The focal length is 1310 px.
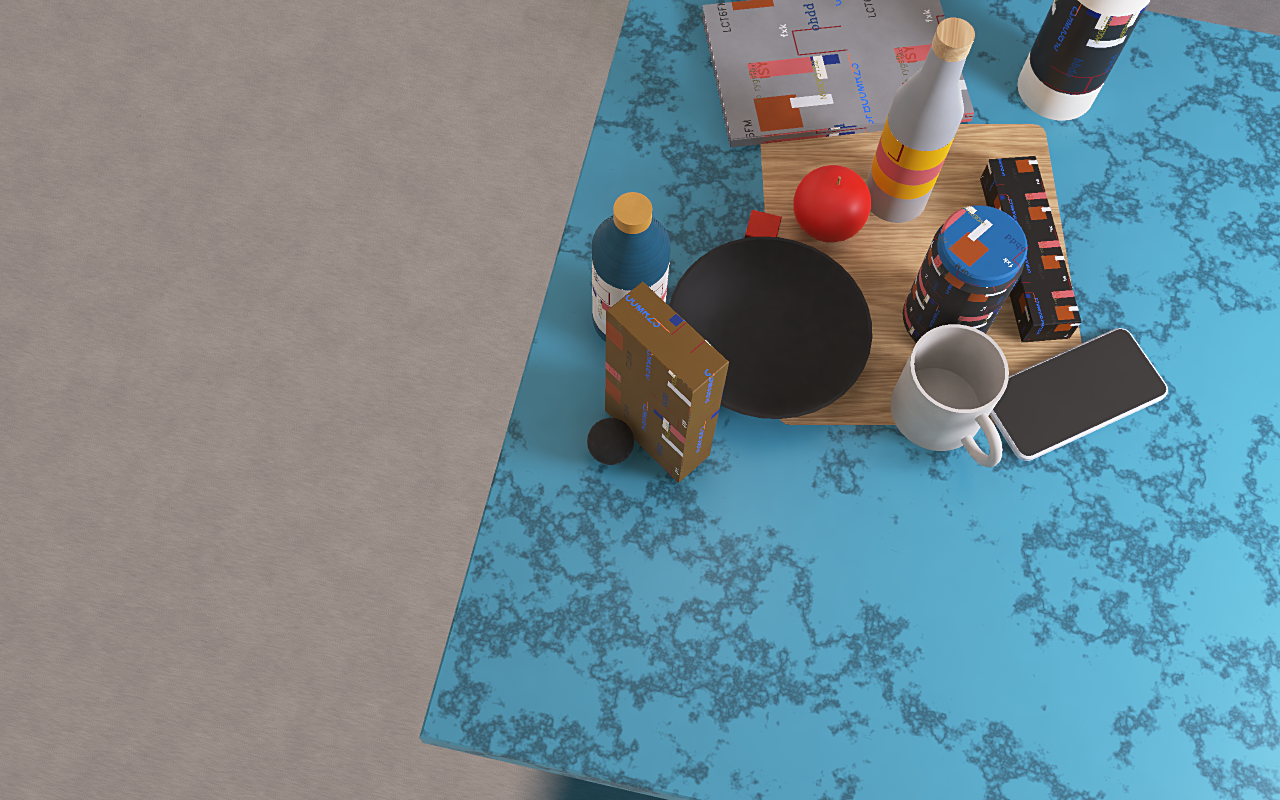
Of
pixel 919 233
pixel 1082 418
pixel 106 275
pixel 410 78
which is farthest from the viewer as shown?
pixel 410 78

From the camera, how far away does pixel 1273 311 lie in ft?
3.928

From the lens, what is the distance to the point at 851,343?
1.144 meters

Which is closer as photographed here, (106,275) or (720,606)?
(720,606)

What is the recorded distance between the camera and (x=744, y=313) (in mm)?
1176

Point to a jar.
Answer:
(966, 271)

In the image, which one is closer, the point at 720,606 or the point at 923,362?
the point at 720,606

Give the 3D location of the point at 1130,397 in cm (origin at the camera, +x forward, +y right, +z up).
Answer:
(114.8, 42.9, 0.2)

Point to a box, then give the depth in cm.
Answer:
(662,380), 97.5 cm

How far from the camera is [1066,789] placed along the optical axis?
1.017 metres

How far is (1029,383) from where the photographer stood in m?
1.150

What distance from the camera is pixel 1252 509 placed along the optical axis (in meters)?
1.117

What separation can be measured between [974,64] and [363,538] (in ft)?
3.369

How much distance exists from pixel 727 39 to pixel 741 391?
14.92 inches

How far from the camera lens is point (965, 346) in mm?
1113

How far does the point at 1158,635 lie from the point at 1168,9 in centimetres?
153.6

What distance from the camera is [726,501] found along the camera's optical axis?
110.6 centimetres

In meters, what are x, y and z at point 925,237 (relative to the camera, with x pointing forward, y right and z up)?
(1.218, 0.265, 0.151)

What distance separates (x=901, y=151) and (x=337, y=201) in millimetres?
1151
